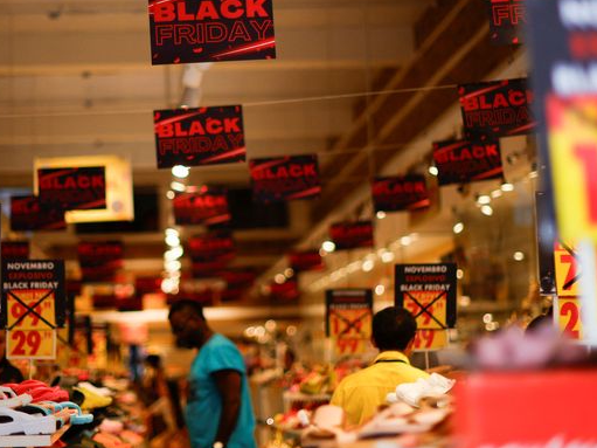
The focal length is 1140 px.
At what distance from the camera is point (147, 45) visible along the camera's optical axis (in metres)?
15.0

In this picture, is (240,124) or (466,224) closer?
(240,124)

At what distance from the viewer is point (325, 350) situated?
25.2 m

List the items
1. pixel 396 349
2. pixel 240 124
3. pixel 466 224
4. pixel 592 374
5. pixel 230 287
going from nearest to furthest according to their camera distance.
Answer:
pixel 592 374
pixel 396 349
pixel 240 124
pixel 466 224
pixel 230 287

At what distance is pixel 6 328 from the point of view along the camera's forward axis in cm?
897

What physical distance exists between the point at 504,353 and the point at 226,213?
14503mm

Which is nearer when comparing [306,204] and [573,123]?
[573,123]

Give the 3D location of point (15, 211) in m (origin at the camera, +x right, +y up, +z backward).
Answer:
(-4.08, 0.19, -16.37)

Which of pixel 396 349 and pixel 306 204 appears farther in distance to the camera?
pixel 306 204

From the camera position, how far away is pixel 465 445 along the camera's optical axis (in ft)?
8.12

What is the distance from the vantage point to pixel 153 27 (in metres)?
7.54

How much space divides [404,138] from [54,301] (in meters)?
9.06

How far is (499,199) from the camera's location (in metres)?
14.2

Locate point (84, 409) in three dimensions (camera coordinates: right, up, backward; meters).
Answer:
(-1.35, -1.18, -7.22)

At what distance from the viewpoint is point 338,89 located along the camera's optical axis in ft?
60.6

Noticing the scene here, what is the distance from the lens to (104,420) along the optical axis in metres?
8.80

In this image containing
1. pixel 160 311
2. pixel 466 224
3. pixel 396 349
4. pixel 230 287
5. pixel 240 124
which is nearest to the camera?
pixel 396 349

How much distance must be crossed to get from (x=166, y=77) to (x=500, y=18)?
9.85m

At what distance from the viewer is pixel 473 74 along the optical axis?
13064 millimetres

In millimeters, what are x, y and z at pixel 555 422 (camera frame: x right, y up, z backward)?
(569, -439, -2540)

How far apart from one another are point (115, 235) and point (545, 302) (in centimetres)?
1950

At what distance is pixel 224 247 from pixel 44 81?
6.67 metres

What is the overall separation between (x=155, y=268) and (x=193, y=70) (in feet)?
79.0
